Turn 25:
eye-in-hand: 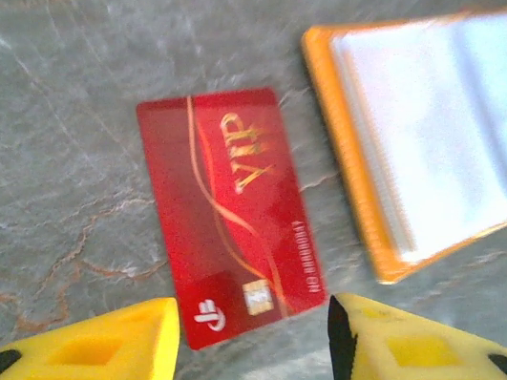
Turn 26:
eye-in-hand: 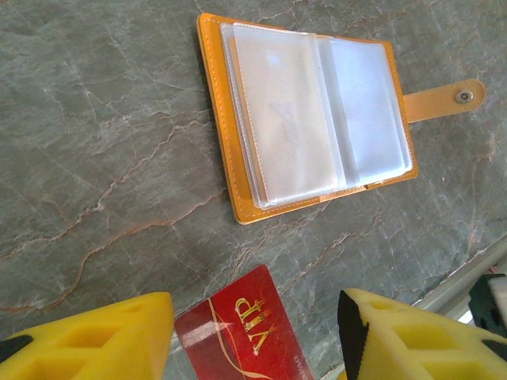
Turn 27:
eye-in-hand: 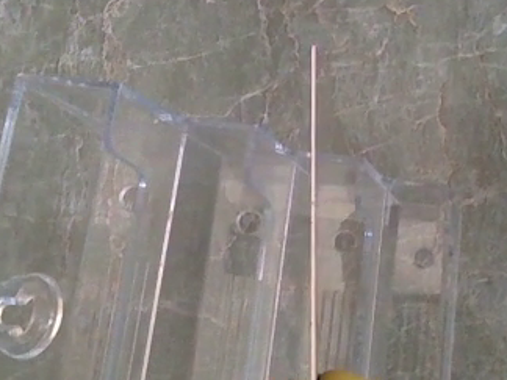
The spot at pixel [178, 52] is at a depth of 24.1 cm.
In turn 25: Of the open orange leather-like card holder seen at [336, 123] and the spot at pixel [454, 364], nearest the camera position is the spot at pixel [454, 364].
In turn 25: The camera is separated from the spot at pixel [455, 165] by 16.2 cm.
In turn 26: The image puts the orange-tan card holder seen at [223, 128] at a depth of 15.0 cm.
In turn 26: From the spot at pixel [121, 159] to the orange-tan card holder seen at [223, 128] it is 4.9 cm.
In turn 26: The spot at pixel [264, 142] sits 16.0 cm from the camera.
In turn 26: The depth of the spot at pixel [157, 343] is 8.3 cm.
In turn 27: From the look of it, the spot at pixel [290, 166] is 22.0 cm from the camera.
